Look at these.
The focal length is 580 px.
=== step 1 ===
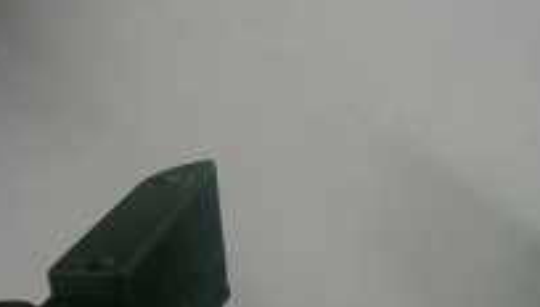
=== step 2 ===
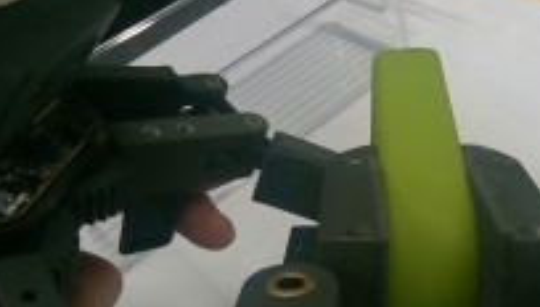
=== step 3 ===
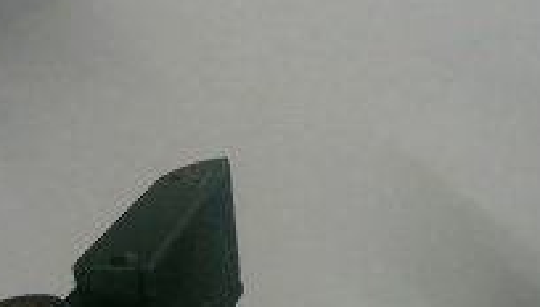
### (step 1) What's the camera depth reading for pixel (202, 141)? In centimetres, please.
19.6 cm

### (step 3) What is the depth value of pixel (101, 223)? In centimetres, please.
20.8 cm

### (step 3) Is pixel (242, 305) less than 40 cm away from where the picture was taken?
Yep

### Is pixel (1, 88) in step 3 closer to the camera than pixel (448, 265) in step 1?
Nope

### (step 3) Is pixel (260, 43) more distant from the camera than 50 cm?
Nope

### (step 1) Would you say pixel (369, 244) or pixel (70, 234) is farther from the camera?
Pixel (70, 234)

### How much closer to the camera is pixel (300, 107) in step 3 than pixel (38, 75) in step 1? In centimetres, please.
6.7 cm

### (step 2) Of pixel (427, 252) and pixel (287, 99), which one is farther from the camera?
Pixel (287, 99)

